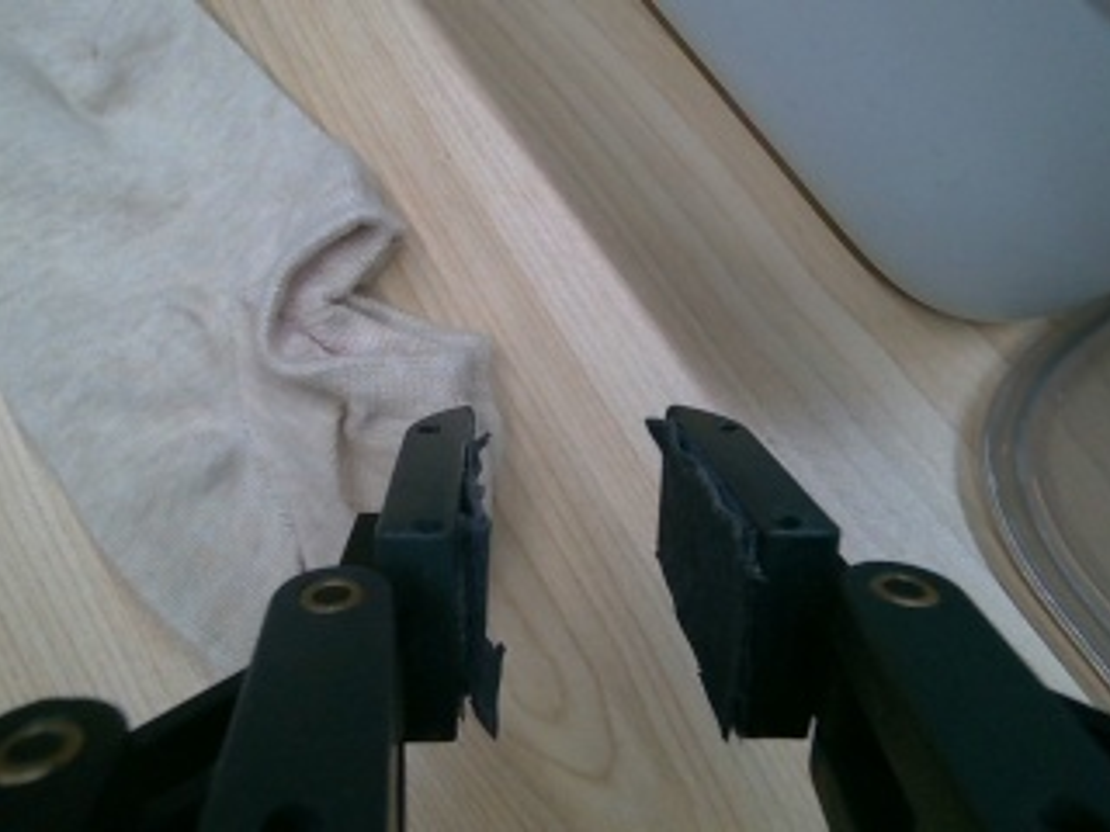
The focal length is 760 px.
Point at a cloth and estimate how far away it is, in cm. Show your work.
Pixel: (168, 230)
Endpoints: (2, 386), (348, 149)
Span in the image = √((348 − 2)² + (386 − 149)²) = 419 px
Actual span ≈ 9.0 cm
Depth = focal length × actual span / span in the image = 760 × 9.0 / 419 = 16.3 cm
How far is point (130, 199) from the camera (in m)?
0.17
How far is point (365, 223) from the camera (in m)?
0.16
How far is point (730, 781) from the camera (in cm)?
13.9
